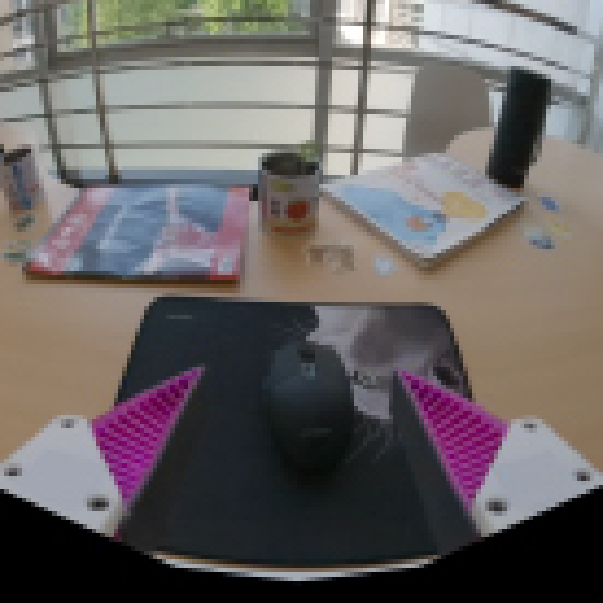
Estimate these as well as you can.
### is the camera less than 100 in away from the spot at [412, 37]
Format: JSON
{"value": true}

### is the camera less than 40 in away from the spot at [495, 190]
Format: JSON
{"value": true}

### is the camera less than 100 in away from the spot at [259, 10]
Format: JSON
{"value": true}

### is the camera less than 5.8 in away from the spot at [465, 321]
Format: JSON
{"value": false}

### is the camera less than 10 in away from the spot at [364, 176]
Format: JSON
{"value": false}

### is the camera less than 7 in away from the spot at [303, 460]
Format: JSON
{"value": false}

